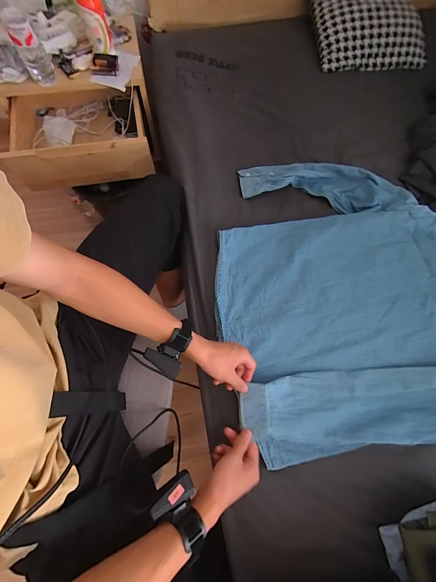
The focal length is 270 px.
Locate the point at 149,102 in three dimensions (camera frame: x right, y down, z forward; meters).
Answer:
(-0.240, -0.666, 0.910)

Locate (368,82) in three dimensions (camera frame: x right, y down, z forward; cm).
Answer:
(49.9, -69.1, 83.4)

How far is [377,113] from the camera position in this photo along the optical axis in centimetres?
78.7

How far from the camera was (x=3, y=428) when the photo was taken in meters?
0.265

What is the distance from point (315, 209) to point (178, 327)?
498mm

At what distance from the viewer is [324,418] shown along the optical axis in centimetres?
54.7

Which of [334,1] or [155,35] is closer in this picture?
[334,1]

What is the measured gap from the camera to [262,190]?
714mm

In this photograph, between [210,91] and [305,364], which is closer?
[305,364]

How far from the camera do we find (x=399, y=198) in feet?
2.201

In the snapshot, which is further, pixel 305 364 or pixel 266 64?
pixel 266 64

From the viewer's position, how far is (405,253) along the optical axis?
666 mm

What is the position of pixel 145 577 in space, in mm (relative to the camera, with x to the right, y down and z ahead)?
(-89, 354, 352)

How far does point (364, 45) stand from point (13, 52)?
1074mm

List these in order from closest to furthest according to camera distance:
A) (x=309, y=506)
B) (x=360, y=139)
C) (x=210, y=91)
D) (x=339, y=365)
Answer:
(x=309, y=506), (x=339, y=365), (x=360, y=139), (x=210, y=91)

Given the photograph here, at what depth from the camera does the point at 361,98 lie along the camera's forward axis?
0.804m

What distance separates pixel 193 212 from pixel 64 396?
0.489m

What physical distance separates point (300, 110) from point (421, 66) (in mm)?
481

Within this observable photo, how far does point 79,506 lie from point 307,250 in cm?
64.5

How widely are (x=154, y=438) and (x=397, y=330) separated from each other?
583mm

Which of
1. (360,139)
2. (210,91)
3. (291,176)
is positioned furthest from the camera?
(210,91)

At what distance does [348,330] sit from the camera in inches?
24.19

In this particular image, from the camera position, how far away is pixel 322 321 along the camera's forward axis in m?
0.618
